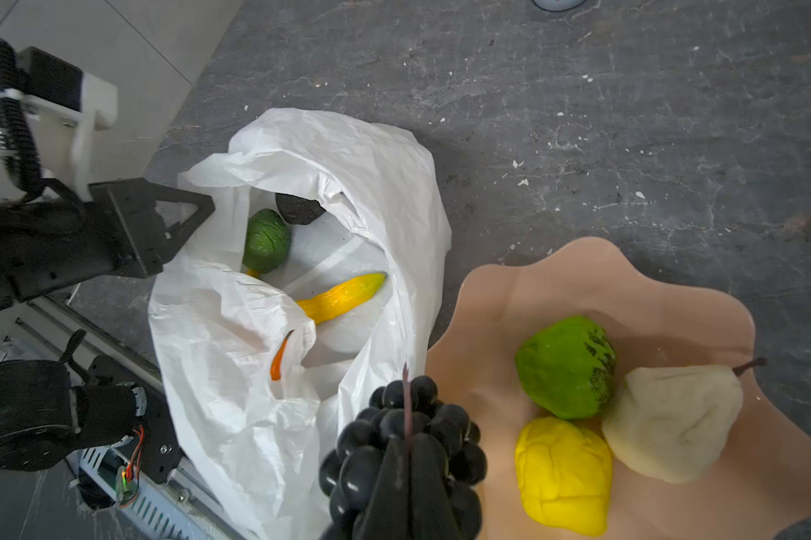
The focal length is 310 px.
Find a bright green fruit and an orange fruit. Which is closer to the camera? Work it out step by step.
Bright green fruit: at (565, 366), depth ≈ 22.1 cm
Orange fruit: at (278, 361), depth ≈ 25.6 cm
Compare the depths: 22.1 < 25.6
Answer: bright green fruit
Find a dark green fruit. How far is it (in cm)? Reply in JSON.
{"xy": [267, 241], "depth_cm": 37.1}
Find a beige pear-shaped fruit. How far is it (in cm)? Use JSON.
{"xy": [673, 425], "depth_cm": 19.6}
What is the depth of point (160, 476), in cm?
35.6
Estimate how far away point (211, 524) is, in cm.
33.2
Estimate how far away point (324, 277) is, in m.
0.39
